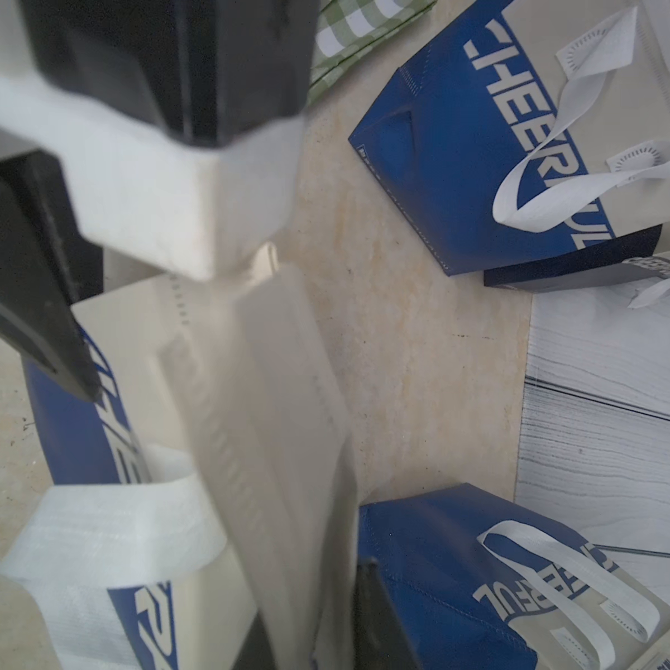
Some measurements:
**Question:** How much space is there between your fingertips and the white handle at (601, 52) in centimeters?
**Answer:** 29.1 cm

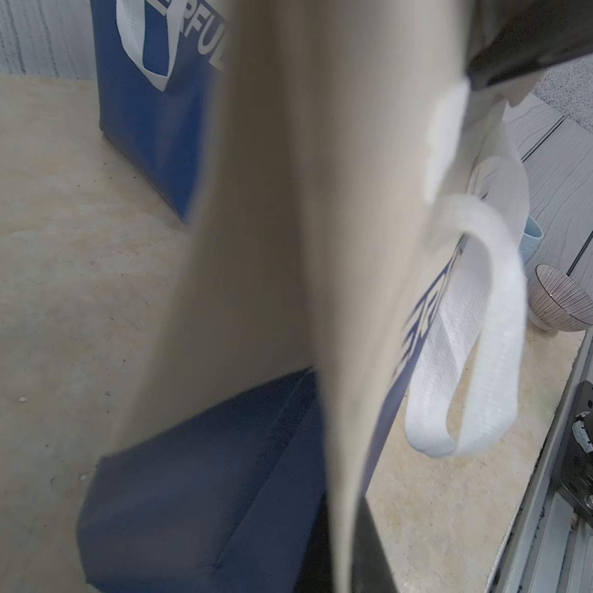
**Question:** How much space is there between your fingertips and the white handle at (126, 15) in centimeters?
**Answer:** 36.4 cm

